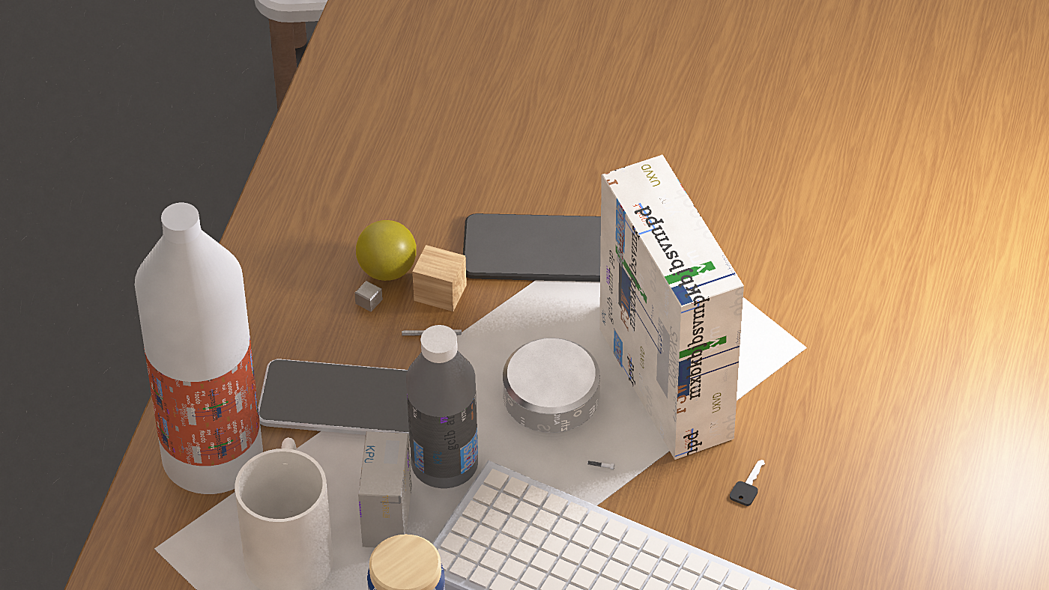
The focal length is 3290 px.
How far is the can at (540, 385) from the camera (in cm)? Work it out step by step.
True size ≈ 8.4 cm
Opposite edges: (503, 385), (599, 385)
Size in pixels = 599 − 503 = 96 px
Depth = focal length × true size / size in pixels = 3290 × 8.4 / 96 = 287.9 cm
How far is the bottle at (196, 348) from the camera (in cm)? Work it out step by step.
True size ≈ 8.7 cm
Opposite edges: (145, 356), (249, 340)
Size in pixels = √((249 − 145)² + (356 − 340)²) = 105 px
Depth = focal length × true size / size in pixels = 3290 × 8.7 / 105 = 272.6 cm
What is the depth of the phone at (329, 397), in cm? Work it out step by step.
True size ≈ 12.8 cm
Opposite edges: (262, 391), (407, 404)
Size in pixels = √((407 − 262)² + (404 − 391)²) = 146 px
Depth = focal length × true size / size in pixels = 3290 × 12.8 / 146 = 288.4 cm
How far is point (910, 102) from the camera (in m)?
3.12
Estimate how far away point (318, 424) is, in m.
2.86
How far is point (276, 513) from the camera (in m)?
2.78
